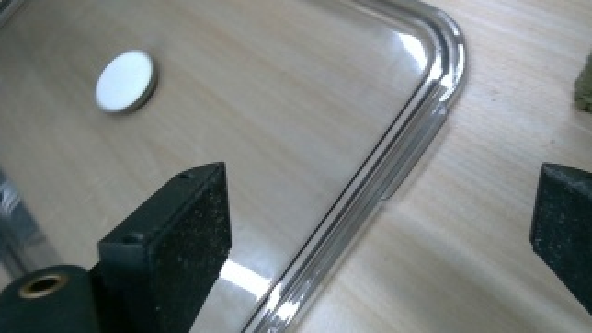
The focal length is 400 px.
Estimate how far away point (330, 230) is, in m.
0.151
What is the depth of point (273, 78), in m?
0.184
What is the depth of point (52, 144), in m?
0.215
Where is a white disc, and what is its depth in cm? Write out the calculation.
Location: (127, 81)
Endpoints: (101, 108), (150, 59)
Size in the image = √((150 - 101)² + (108 - 59)²) = 69 px
True size ≈ 3.6 cm
Distance from the camera = focal length × true size / size in the image = 400 × 3.6 / 69 = 20.9 cm
